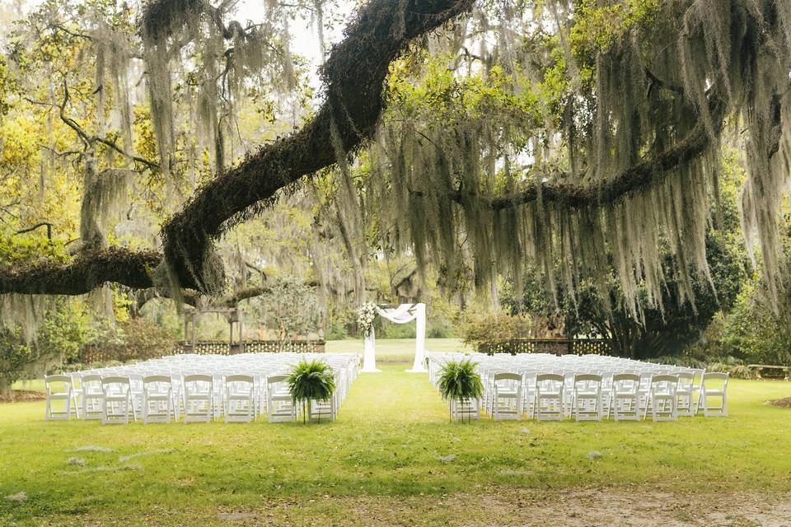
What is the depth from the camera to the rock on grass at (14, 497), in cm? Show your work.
Edges: (4, 499), (27, 495)
True size across the line of sight ≈ 19.7 cm
Size in the image = √((27 − 4)² + (499 − 495)²) = 23 px
Focal length ≈ 730 px
Depth = focal length × true size / size in the image = 730 × 19.7 / 23 = 625.3 cm
